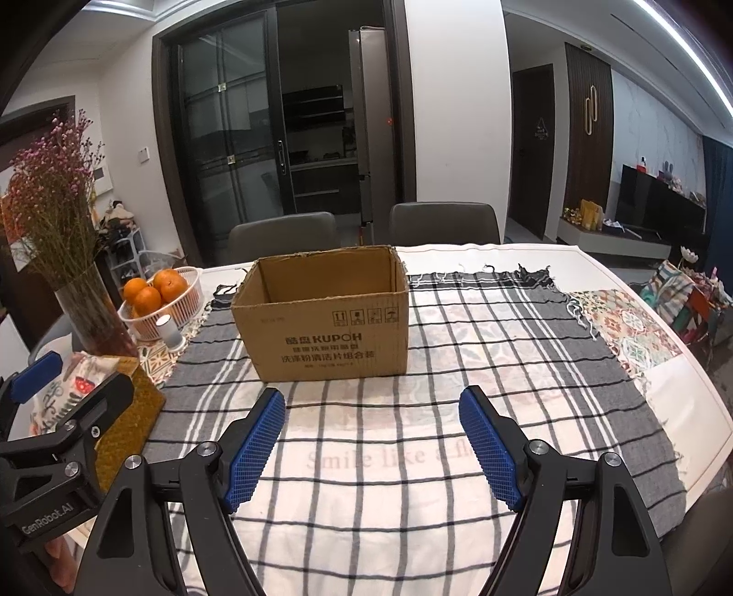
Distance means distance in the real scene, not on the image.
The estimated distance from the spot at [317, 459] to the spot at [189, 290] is 48.7 cm.
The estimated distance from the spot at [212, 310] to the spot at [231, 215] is 130.0 cm.
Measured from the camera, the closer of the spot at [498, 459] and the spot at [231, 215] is the spot at [498, 459].
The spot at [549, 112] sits 194.9 cm from the camera.
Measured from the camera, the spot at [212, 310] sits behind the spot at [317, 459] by 29.4 cm.
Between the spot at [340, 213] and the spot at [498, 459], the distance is 364.2 cm.
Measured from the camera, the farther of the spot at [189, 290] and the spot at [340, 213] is the spot at [340, 213].
